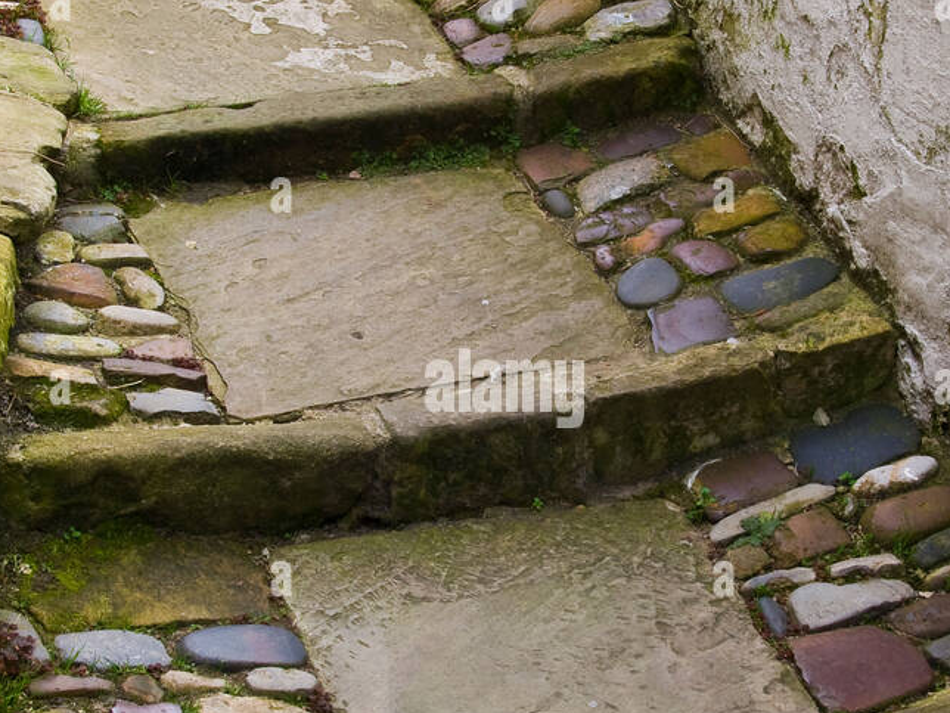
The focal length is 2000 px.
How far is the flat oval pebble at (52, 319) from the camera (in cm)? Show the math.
Edges: (21, 316), (91, 320)
Real size ~ 13.6 cm
Size in pixels = sqrt((91 - 21)**2 + (320 - 316)**2) = 70 px
Distance = focal length * real size / size in pixels = 2000 * 13.6 / 70 = 388.6 cm
